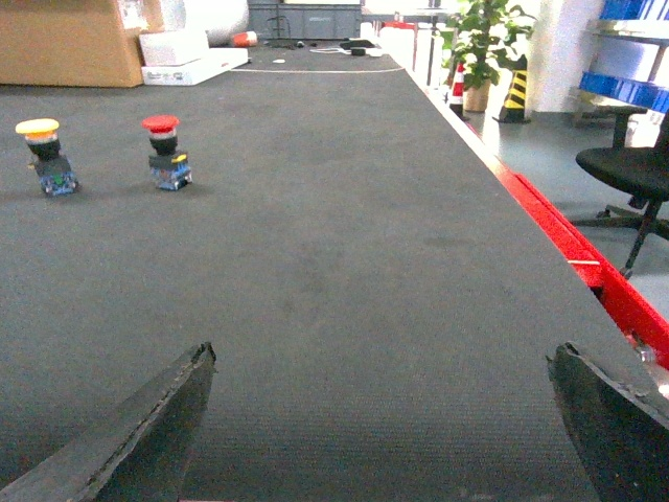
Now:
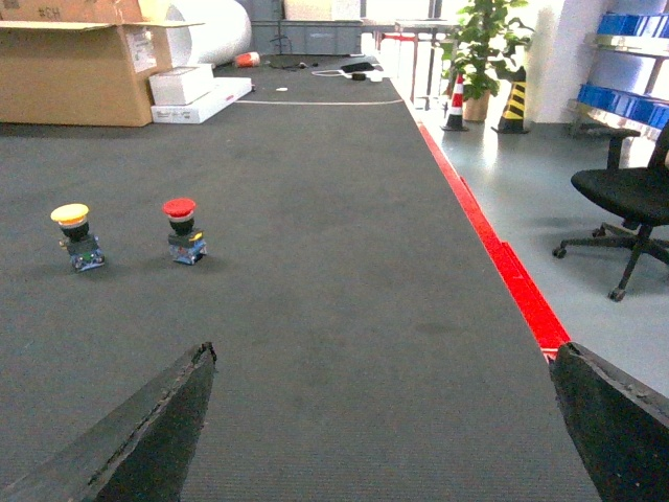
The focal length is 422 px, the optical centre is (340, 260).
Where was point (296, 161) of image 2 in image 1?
[292, 113]
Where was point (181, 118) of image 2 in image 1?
[173, 80]
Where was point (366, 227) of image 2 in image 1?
[367, 163]
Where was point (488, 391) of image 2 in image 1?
[510, 297]
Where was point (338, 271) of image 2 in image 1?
[336, 196]
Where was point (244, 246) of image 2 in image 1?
[233, 176]
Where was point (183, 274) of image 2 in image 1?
[165, 198]
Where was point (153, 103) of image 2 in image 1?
[143, 63]
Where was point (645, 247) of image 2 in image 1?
[651, 227]
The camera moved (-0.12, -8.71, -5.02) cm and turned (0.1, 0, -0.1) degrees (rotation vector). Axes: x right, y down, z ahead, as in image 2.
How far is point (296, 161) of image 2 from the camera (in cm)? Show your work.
In image 1: (292, 113)
Lens distortion: small
Corrected for the turn = (292, 113) rotated by (-0.1, 0, 0.1) degrees = (292, 114)
Parallax in y = 114 - 161 = -47 px
Pixels from centre = 114 - 260 = -146 px
Depth = (focal length × move down - pixels from centre × move ahead) / parallax = (422 × (-8.71) - (-146) × (-5.02)) / (-47) = (-3675.62 - 732.92) / (-47) = -4408.54 / (-47) = 93.8 cm
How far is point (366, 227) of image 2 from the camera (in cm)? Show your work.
In image 1: (367, 163)
Lens distortion: small
Corrected for the turn = (367, 163) rotated by (-0.1, 0, 0.1) degrees = (367, 164)
Parallax in y = 164 - 227 = -63 px
Pixels from centre = 164 - 260 = -96 px
Depth = (focal length × move down - pixels from centre × move ahead) / parallax = (422 × (-8.71) - (-96) × (-5.02)) / (-63) = (-3675.62 - 481.92) / (-63) = -4157.54 / (-63) = 66.0 cm
